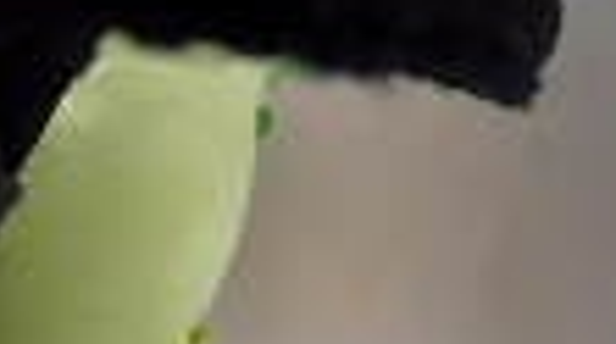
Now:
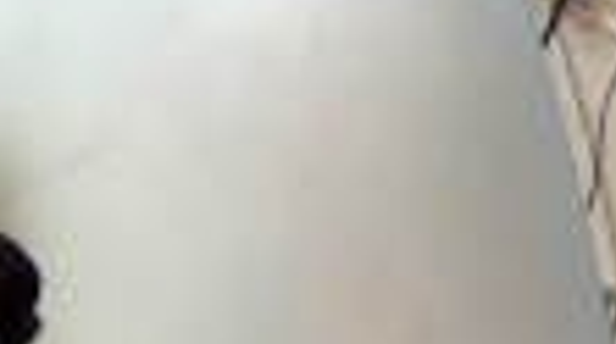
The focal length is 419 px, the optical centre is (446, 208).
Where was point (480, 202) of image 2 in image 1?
[546, 278]
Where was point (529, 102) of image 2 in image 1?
out of view
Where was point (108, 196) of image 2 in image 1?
out of view
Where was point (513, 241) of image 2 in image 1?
out of view
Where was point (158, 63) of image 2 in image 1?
out of view
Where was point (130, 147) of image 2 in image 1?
out of view
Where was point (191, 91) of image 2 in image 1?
out of view
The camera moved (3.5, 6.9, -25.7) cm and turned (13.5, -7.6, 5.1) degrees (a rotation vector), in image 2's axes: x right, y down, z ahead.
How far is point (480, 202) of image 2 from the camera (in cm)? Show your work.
Same point in image 1: (546, 278)
Lens distortion: small
With the camera's turn undone = (546, 278) rotated by (-13.5, 7.6, -5.1) degrees = (628, 378)
Disparity in y = 378 - 202 = 176 px
Pixels from centre = 378 - 208 = 170 px
Depth = (focal length * move down - pixels from centre * move ahead) / disparity = (419 * 6.9 - 170 * (-25.7)) / 176 = (2891.1 - (-4369)) / 176 = 7260.1 / 176 = 41.3 cm
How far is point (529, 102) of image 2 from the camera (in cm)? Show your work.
Same point in image 1: out of view, so can't triangulate
Depth: about 46.4 cm
